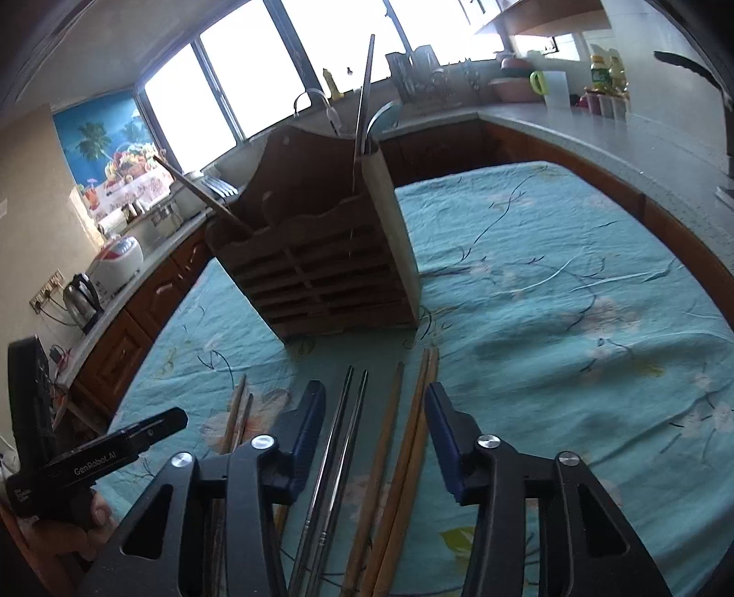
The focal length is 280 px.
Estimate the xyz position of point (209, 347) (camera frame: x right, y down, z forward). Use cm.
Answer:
(-21.3, 4.2, 32.2)

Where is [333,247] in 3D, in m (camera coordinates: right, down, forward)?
(-0.027, -0.046, 0.187)

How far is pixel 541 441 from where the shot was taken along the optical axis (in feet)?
0.418

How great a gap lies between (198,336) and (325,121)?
1.540 meters

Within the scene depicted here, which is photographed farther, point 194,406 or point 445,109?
point 445,109

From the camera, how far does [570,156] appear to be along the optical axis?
0.368 m

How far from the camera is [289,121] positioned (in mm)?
1398

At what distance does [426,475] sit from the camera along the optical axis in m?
0.140

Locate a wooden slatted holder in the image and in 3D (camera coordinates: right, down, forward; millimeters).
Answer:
[330,271], at (-31, -32, 203)

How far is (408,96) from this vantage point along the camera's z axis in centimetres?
111.0

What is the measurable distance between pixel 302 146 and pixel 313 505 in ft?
0.851

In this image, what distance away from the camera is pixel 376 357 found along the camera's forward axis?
0.720ft

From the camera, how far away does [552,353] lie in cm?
16.2

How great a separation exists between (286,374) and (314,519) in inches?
5.23

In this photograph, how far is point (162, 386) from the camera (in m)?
0.296

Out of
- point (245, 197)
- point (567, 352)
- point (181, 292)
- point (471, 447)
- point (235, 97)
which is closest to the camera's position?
point (471, 447)

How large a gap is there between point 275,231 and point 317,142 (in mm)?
82

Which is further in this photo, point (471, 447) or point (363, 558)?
point (363, 558)
